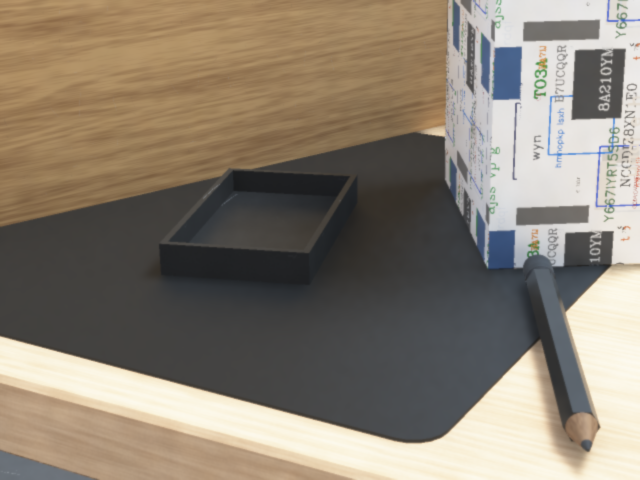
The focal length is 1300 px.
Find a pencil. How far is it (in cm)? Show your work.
Position in the image: (561, 353)
Edge pixels: (545, 358), (576, 348)
Apparent size = √((576 - 545)² + (358 - 348)²) = 33 px
Physical size ≈ 1.0 cm
Distance from the camera = focal length · physical size / apparent size = 1300 · 1.0 / 33 = 39.4 cm
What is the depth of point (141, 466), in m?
0.390
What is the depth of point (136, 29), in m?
0.546
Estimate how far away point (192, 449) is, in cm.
37.8
